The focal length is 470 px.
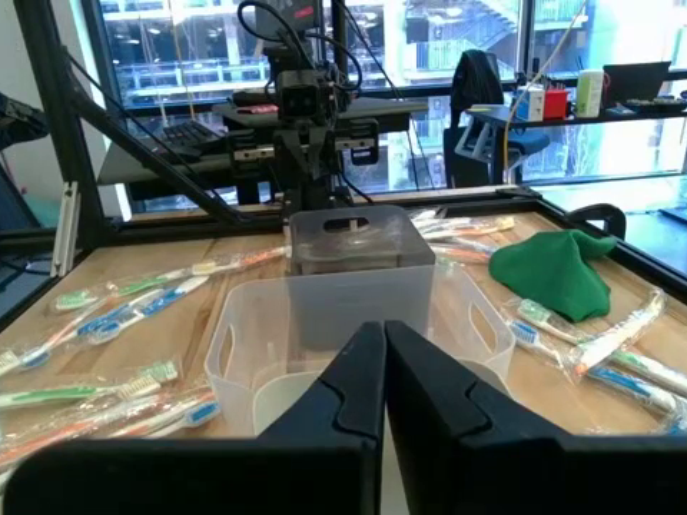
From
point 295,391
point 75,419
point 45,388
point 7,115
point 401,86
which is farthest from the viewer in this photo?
point 401,86

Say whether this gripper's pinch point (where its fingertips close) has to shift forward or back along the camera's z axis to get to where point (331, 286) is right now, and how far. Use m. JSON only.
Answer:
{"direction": "forward", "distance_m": 0.286}

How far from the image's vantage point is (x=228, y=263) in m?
0.62

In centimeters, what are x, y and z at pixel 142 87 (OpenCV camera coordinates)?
(-144.6, -122.0, 332.2)

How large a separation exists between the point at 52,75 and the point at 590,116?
8.026 ft

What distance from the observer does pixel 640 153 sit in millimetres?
3886

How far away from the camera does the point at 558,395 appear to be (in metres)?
0.35

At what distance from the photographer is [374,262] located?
0.46 meters

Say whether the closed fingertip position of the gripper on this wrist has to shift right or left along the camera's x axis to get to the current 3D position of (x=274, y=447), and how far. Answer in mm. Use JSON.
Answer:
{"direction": "left", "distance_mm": 16}

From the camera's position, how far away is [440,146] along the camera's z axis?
3.62 meters

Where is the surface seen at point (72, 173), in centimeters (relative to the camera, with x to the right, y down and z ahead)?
(-39.8, -12.3, 67.8)

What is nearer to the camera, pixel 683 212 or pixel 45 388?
pixel 45 388

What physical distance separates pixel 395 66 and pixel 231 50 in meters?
1.23

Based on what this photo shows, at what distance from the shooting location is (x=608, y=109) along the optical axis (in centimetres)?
241.3

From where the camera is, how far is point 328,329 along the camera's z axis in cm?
41.4

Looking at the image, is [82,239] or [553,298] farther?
[82,239]

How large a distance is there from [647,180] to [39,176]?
4.72 meters

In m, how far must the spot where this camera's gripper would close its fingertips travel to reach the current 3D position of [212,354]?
0.22

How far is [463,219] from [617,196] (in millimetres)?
3532

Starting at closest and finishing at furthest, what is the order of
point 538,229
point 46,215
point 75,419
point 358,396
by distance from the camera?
1. point 358,396
2. point 75,419
3. point 538,229
4. point 46,215

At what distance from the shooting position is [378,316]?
41.2 centimetres

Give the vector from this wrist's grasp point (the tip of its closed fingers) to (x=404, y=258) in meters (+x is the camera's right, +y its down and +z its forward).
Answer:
(0.048, -0.018, 0.344)

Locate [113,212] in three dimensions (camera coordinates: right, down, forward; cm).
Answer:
(-39.7, -7.8, 80.0)

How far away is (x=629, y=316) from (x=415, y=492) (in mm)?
430

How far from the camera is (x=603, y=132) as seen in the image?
3.76 metres

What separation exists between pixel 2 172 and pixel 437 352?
3.44m

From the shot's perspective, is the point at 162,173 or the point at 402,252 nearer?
the point at 402,252
